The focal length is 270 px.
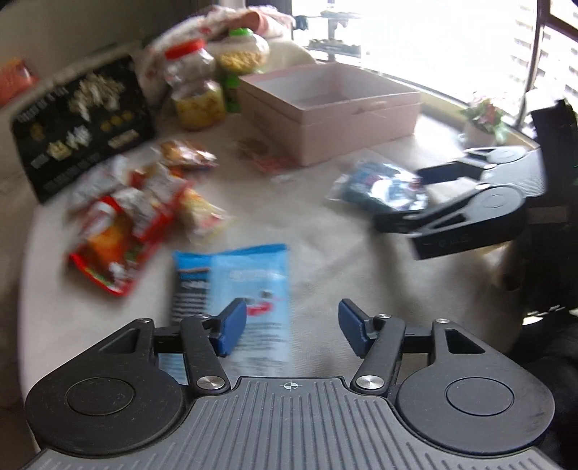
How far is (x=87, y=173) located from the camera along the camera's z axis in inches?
12.94

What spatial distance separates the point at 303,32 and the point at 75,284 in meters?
2.988

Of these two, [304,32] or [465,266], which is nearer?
[465,266]

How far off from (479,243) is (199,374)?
0.160m

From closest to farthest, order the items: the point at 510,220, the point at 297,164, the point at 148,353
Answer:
1. the point at 148,353
2. the point at 510,220
3. the point at 297,164

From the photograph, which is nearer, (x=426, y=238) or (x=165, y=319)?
(x=426, y=238)

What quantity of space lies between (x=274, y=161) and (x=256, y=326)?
0.673 feet

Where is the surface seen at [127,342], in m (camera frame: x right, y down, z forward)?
(-0.057, 0.037, 0.077)

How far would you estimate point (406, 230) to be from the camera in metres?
0.190

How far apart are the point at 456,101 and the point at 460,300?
2.204m

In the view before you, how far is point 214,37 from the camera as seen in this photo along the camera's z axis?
1.387ft

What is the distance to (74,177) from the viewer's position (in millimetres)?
317

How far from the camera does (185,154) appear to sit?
0.287 metres

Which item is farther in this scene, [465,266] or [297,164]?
[297,164]

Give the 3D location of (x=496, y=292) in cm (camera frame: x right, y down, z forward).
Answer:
(17.5, 4.6, 17.5)

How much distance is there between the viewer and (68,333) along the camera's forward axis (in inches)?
6.46

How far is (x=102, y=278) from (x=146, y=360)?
18.2 cm

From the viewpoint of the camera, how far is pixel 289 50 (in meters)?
0.460

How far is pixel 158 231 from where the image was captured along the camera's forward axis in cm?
22.6

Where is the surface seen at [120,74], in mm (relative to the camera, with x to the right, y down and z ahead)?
(-273, -264, 311)

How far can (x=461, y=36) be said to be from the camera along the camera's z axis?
143.1cm

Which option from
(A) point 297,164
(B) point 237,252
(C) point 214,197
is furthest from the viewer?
(A) point 297,164

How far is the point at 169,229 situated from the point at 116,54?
93.5cm
